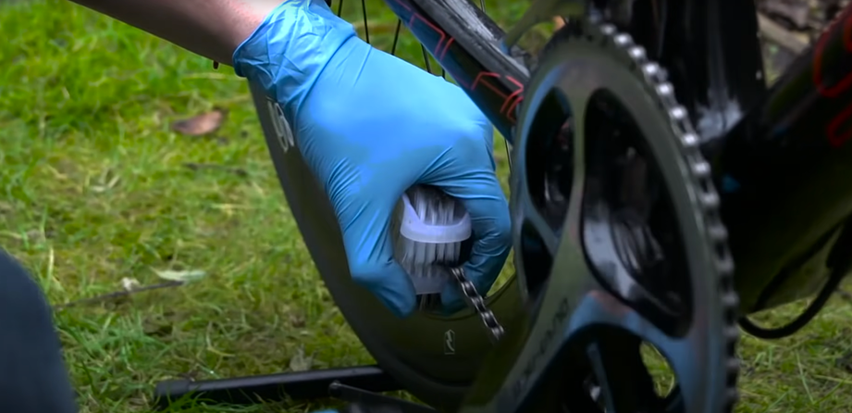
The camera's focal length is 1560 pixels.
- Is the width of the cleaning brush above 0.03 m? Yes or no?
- yes
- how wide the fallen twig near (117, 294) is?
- around 0.005 m
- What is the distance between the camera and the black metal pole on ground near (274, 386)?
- around 1.094 m
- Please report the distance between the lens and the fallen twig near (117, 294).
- around 1.252 m
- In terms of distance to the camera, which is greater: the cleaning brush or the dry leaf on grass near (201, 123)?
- the dry leaf on grass
